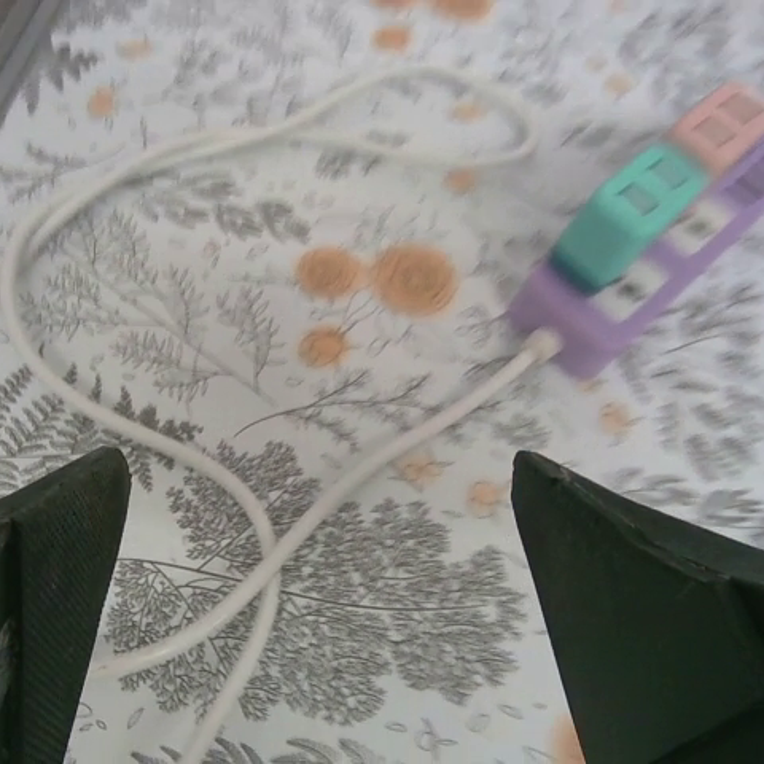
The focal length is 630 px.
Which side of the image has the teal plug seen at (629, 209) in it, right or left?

right

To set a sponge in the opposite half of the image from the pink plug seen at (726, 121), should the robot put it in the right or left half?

left

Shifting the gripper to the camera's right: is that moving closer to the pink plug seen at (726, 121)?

yes

